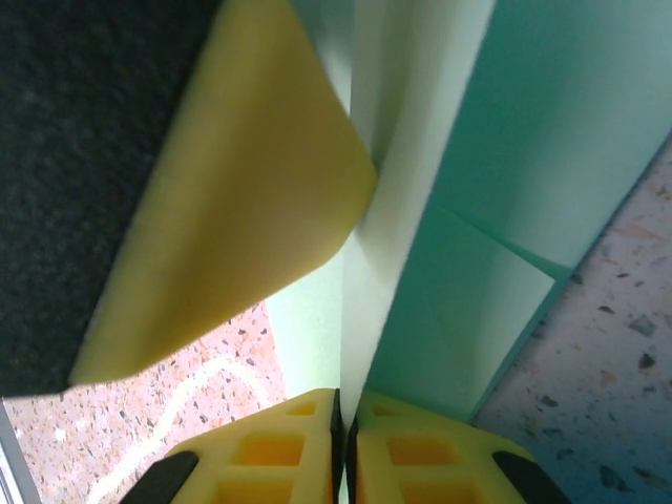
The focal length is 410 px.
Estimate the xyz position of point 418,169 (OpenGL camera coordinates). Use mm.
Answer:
(15, 16, -75)

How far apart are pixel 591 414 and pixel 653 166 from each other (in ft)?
0.14

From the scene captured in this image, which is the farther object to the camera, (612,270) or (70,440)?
(70,440)

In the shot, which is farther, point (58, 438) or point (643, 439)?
point (58, 438)

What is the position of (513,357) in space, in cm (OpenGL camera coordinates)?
(3.2, -1.9, -7.5)

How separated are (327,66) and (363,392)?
0.07 m

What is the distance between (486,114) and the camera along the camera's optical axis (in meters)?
0.07

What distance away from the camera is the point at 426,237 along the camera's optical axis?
81 millimetres

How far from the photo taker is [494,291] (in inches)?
2.98

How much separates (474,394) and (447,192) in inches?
1.55

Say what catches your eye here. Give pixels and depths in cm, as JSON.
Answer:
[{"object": "sheet", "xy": [404, 189], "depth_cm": 7.7}]

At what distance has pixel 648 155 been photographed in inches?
2.43

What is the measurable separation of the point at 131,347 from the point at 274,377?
7.7 cm

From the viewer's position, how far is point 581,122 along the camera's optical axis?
66 millimetres

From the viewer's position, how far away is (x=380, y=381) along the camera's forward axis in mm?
91

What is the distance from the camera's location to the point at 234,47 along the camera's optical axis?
1.04 inches

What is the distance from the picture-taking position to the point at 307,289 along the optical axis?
3.96 inches
